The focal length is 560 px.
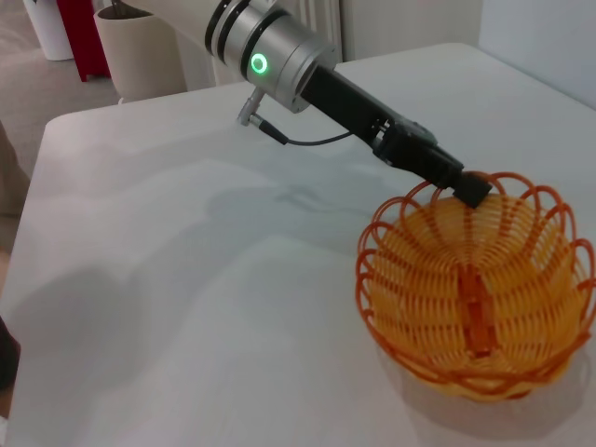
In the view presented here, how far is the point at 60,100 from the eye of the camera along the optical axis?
230.9 centimetres

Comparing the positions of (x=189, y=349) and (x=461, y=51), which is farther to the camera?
(x=461, y=51)

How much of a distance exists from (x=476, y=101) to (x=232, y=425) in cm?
47.5

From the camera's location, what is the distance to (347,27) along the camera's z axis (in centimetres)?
177.7

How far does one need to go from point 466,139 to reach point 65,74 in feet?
7.929

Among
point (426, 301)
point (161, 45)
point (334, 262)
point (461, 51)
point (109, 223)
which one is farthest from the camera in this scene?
point (161, 45)

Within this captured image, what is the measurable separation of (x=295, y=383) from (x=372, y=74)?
0.513 meters

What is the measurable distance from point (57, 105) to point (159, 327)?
7.020ft

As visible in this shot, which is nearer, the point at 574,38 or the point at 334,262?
the point at 334,262

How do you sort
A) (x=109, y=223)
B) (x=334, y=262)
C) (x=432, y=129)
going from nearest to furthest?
(x=334, y=262), (x=109, y=223), (x=432, y=129)

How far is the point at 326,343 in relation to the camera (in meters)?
0.360

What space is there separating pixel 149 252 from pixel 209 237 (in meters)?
0.050

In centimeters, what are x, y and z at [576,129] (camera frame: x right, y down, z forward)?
(27.1, -9.4, 56.4)

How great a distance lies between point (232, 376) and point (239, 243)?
0.453 ft

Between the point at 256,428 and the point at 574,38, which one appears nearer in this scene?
the point at 256,428

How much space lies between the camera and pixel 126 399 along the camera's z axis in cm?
33.8

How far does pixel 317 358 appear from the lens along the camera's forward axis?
349 millimetres

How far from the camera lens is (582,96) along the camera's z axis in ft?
2.003

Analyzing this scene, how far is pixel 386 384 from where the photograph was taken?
1.079 ft

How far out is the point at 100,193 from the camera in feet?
1.809

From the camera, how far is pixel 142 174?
57.6 centimetres

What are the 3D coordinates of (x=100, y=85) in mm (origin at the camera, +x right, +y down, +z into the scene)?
(-862, -592, 2419)

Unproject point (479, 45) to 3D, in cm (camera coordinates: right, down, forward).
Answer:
(24.4, -24.8, 78.8)
